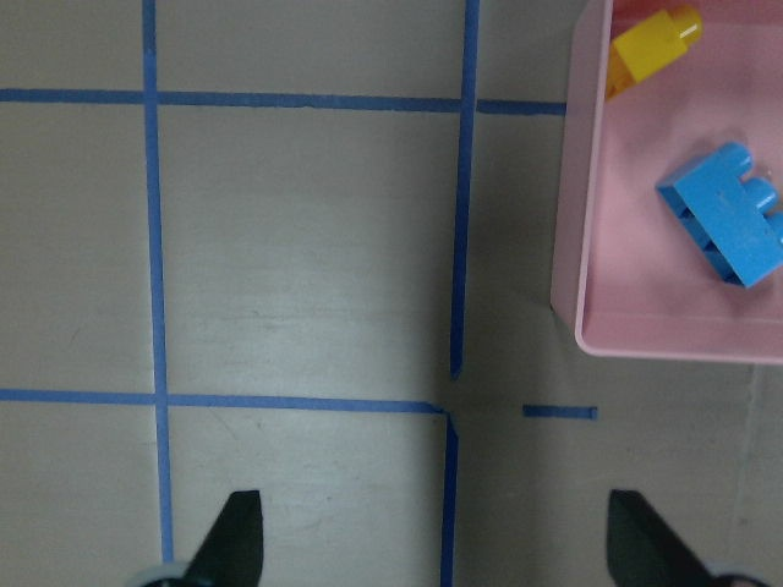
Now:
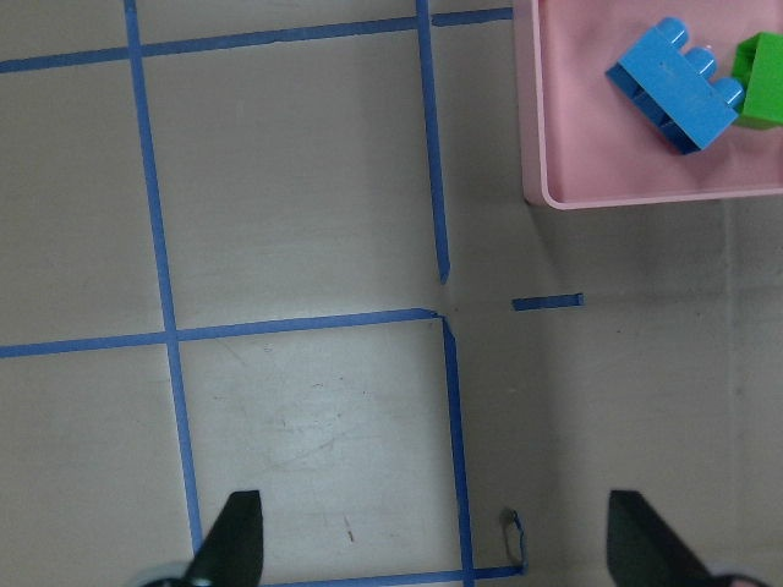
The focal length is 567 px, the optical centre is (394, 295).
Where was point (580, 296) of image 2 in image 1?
[594, 410]
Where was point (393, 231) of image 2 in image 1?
[407, 321]
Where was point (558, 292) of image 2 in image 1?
[571, 404]
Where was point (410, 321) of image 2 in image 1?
[413, 413]
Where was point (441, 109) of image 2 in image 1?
[474, 200]
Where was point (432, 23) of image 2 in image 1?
[477, 109]
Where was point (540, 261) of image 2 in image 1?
[557, 369]
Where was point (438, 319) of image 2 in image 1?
[443, 415]
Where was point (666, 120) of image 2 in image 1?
[711, 248]
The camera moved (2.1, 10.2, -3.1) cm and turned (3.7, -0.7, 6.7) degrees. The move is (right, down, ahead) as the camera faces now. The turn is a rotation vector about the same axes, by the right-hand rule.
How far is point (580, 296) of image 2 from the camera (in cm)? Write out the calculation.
In image 1: (594, 410)
Lens distortion: small
Without the rotation = (594, 410) rotated by (-3.7, 0.7, -6.7) degrees = (619, 424)
Disparity in y = 424 − 296 = 128 px
Pixels from centre = 424 − 295 = 129 px
Depth = (focal length × move down − pixels from centre × move ahead) ÷ disparity = (567 × 10.2 − 129 × (-3.1)) ÷ 128 = (5783.4 − (-399.9)) ÷ 128 = 6183.3 ÷ 128 = 48.3 cm
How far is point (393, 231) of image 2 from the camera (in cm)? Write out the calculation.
In image 1: (407, 321)
Lens distortion: small
Without the rotation = (407, 321) rotated by (-3.7, 0.7, -6.7) degrees = (419, 356)
Disparity in y = 356 − 231 = 125 px
Pixels from centre = 356 − 295 = 61 px
Depth = (focal length × move down − pixels from centre × move ahead) ÷ disparity = (567 × 10.2 − 61 × (-3.1)) ÷ 125 = (5783.4 − (-189.1)) ÷ 125 = 5972.5 ÷ 125 = 47.8 cm
